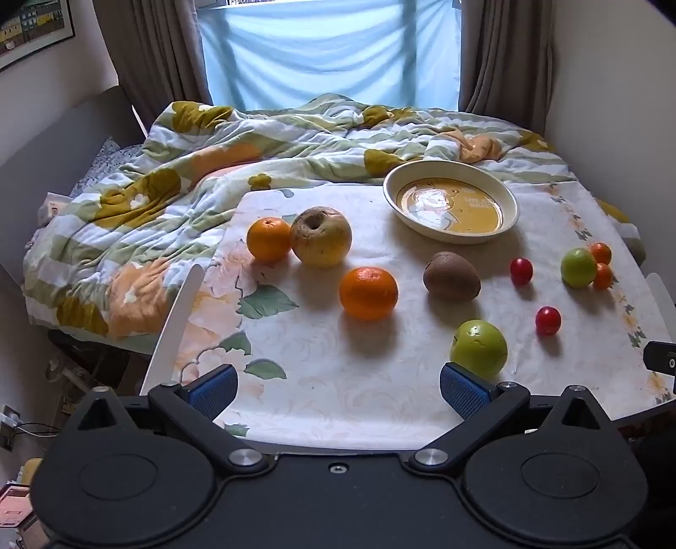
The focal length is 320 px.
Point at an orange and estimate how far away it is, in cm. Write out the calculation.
Position in the image: (268, 239)
Edges: (268, 216), (268, 263)
Size in the image = 263 - 216 = 47 px
Physical size ≈ 5.6 cm
Depth = focal length * physical size / size in the image = 320 * 5.6 / 47 = 38.1 cm
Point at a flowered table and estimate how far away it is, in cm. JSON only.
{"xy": [338, 401], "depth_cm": 26.4}
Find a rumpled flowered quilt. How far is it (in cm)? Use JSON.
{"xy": [169, 178], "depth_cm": 84.8}
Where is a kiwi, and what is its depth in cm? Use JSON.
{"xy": [452, 275], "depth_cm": 30.1}
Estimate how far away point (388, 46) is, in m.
1.146
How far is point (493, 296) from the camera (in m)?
0.322
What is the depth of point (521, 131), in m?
1.005
